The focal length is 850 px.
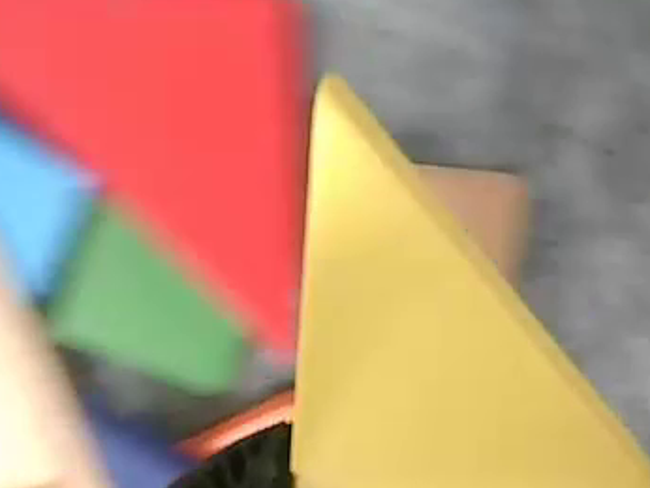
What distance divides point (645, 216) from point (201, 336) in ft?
0.306

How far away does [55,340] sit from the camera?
0.609 feet

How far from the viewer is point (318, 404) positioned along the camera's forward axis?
0.110m

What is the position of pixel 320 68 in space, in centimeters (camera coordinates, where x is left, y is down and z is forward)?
(0.1, -3.3, 16.6)

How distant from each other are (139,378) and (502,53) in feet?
0.340

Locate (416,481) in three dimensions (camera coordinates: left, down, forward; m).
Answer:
(-0.012, 0.032, 0.111)

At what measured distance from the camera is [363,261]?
10.4 centimetres

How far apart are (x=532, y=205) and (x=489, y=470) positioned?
7.6 centimetres

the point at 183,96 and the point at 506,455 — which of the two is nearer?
the point at 506,455

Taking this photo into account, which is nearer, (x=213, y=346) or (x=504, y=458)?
(x=504, y=458)

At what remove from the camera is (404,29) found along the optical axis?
16.2 centimetres

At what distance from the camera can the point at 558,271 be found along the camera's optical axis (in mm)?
176

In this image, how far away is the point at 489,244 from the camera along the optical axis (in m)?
0.166

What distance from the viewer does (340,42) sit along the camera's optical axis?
16.4 centimetres

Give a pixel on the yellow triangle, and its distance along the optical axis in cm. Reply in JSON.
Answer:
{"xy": [434, 413], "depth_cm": 10.8}

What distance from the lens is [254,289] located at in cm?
16.7

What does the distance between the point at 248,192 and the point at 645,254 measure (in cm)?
8.1

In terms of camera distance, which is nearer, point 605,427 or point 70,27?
point 605,427
